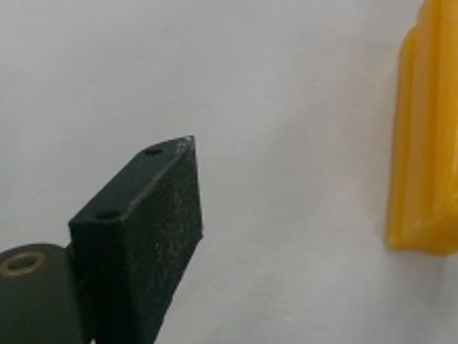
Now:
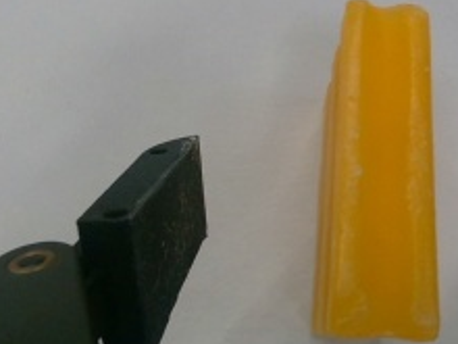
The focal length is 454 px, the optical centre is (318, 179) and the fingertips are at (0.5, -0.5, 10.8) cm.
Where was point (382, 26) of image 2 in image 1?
out of view
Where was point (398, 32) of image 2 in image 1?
out of view
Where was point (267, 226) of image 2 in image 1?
[345, 151]
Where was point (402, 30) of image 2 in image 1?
out of view
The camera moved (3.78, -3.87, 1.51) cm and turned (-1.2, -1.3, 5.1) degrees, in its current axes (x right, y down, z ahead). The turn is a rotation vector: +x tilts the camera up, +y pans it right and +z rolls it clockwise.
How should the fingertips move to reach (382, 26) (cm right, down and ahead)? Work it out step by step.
Match in image 1: out of view, so can't triangulate
Depth by eye ≈ 15.1 cm
Right of the camera = (x - centre x) * depth / focal length = (382 - 318) * 15.1 / 454 = 2.1 cm
Down from the camera = (y - centre y) * depth / focal length = (26 - 179) * 15.1 / 454 = -5.1 cm
From the fingertips = (right, down, depth) - fingertips = (2.1, -5.1, 15.1) - (0.5, -0.5, 10.8) = (1.6, -4.6, 4.3) cm
Between the fingers? no
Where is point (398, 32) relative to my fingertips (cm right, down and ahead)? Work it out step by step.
Match in image 1: out of view, so can't triangulate
Depth by eye ≈ 15.0 cm
Right of the camera = (x - centre x) * depth / focal length = (398 - 318) * 15.0 / 454 = 2.6 cm
Down from the camera = (y - centre y) * depth / focal length = (32 - 179) * 15.0 / 454 = -4.9 cm
From the fingertips = (right, down, depth) - fingertips = (2.6, -4.9, 15.0) - (0.5, -0.5, 10.8) = (2.1, -4.4, 4.2) cm
Between the fingers? no
